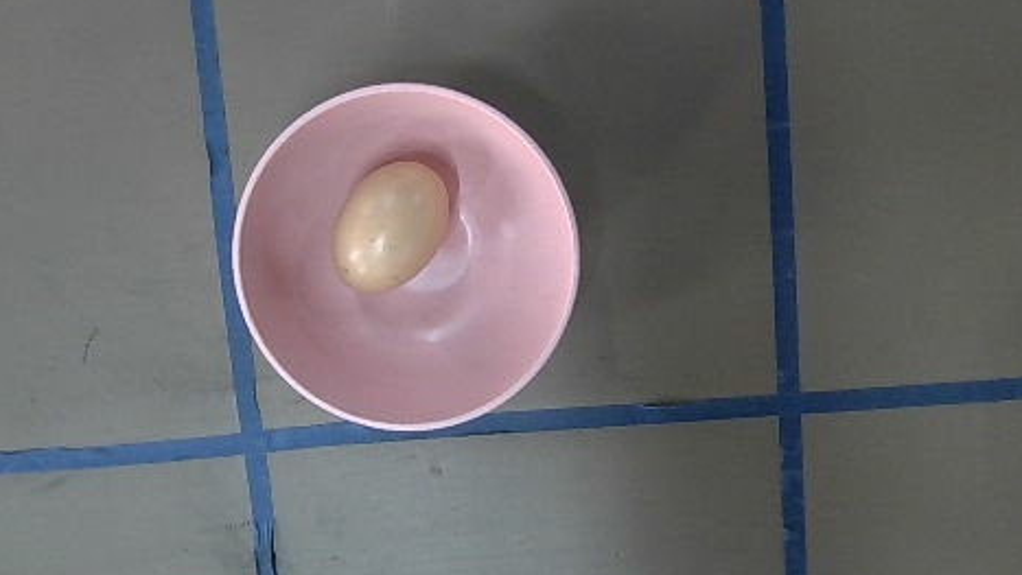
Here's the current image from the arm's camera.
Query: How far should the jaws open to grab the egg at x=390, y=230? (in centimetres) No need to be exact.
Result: 4 cm
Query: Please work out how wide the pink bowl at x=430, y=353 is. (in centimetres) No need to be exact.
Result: 13 cm
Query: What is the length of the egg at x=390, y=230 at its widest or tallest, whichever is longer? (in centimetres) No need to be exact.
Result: 6 cm
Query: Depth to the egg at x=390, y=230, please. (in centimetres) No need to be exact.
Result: 41 cm
